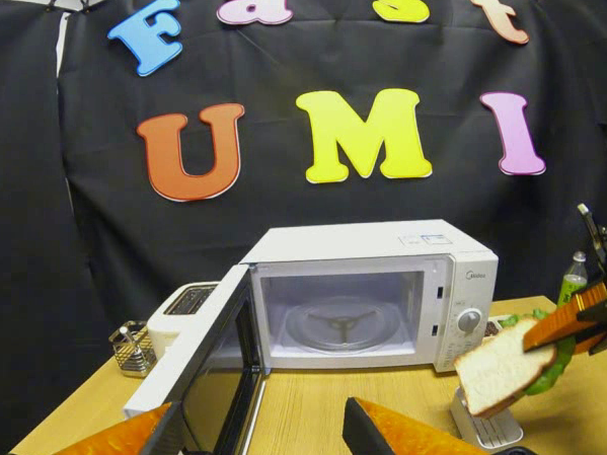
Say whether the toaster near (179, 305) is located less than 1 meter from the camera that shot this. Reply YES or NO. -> YES
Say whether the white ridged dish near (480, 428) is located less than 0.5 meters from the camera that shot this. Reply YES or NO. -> YES
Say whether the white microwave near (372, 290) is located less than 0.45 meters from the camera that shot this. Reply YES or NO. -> NO
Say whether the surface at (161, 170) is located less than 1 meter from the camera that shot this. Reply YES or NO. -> YES
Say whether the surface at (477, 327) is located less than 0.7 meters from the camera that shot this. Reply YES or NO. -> YES
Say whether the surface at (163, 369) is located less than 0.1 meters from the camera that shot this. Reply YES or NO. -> NO
